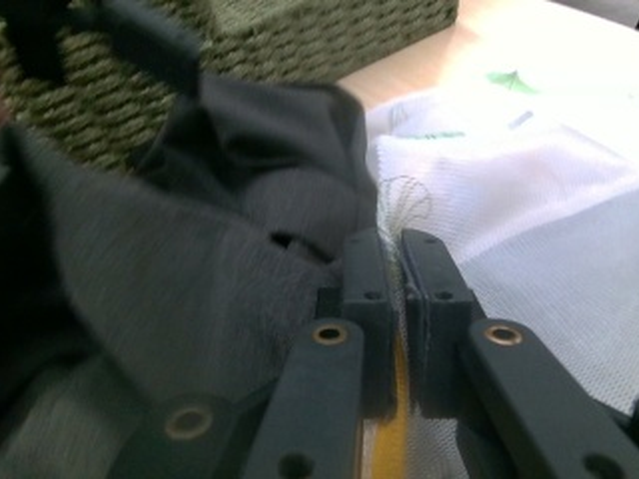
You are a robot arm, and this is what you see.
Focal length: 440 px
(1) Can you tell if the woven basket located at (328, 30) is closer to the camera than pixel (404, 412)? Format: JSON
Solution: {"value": false}
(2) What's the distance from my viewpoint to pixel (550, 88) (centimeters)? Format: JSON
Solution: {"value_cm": 33.1}
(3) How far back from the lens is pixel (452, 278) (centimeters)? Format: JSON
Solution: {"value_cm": 8.2}
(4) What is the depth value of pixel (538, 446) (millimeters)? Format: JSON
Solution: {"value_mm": 45}
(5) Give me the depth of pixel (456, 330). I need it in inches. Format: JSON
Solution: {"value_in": 2.9}
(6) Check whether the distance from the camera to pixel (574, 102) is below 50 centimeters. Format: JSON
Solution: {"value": true}
